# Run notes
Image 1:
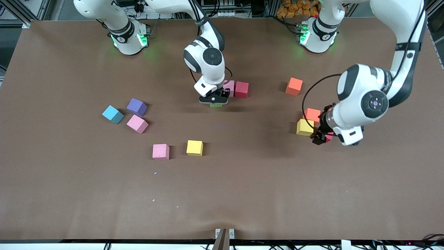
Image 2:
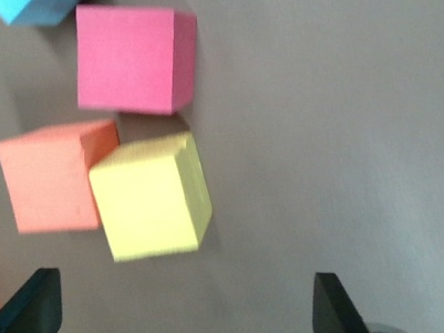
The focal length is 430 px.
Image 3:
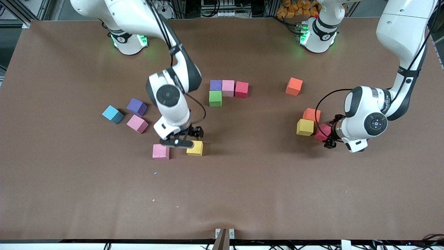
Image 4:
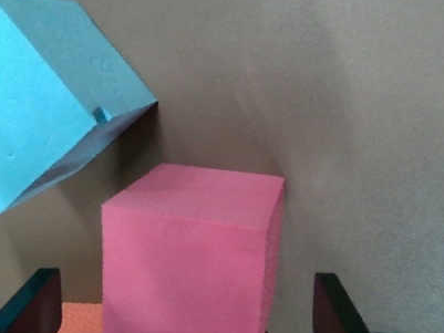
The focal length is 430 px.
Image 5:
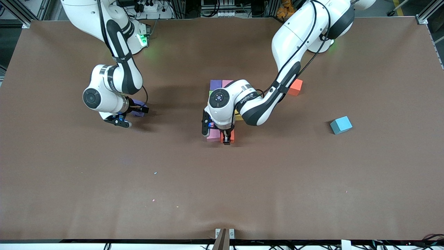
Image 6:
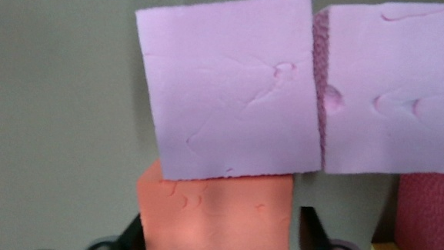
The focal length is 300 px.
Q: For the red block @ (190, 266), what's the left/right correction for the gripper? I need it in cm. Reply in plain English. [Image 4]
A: Roughly 0.2 centimetres to the right.
